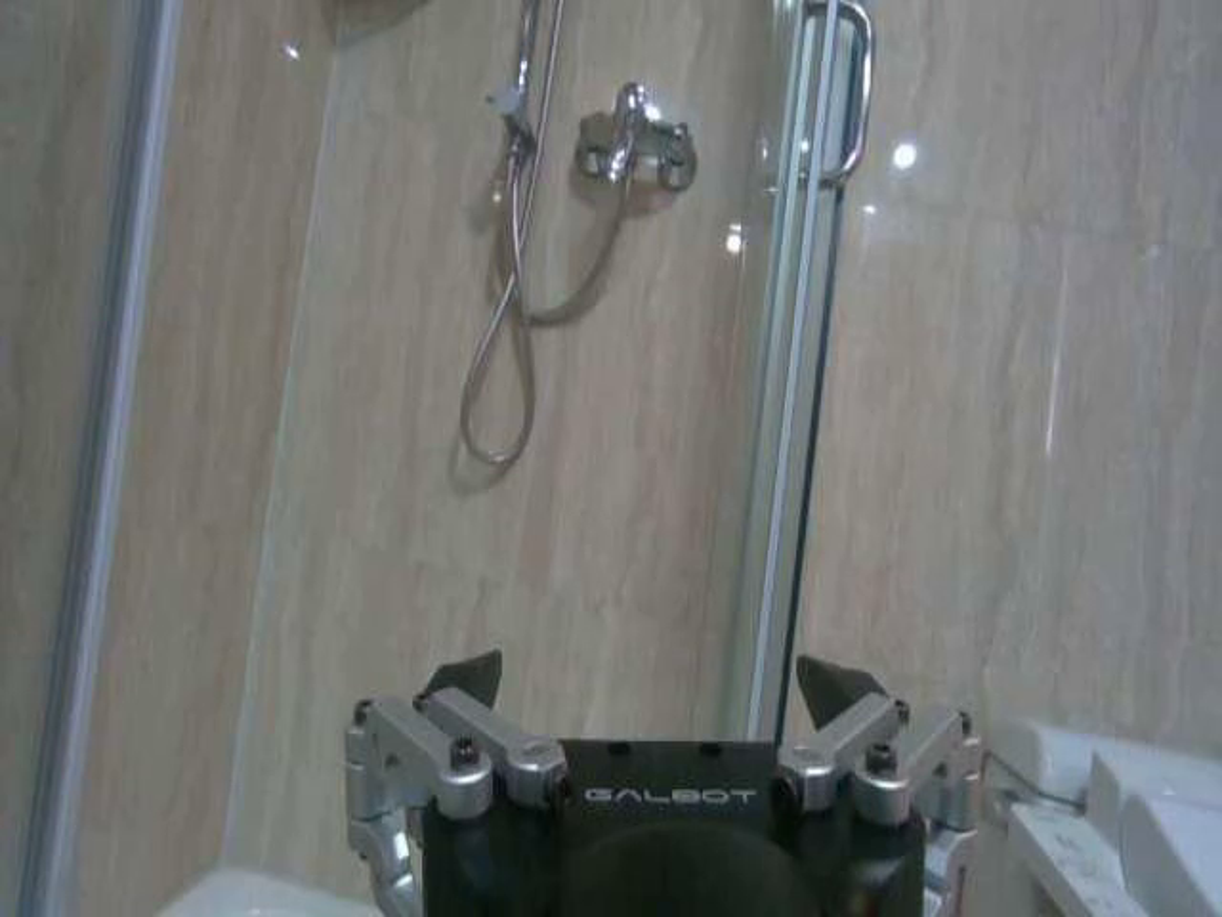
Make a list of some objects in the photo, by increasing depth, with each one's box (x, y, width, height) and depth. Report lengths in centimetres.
1. glass shower door: [729, 0, 145, 739], 63.3 cm
2. glass shower door: [0, 0, 137, 913], 67.5 cm
3. white toilet: [968, 720, 254, 197], 74.2 cm
4. chrome shower faucet: [575, 82, 122, 109], 99.9 cm

